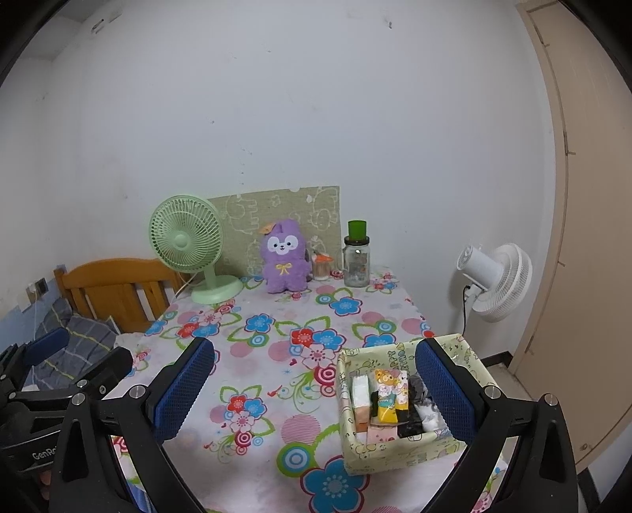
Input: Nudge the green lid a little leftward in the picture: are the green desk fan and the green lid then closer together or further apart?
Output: closer together
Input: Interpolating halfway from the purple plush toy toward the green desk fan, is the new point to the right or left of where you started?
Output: left
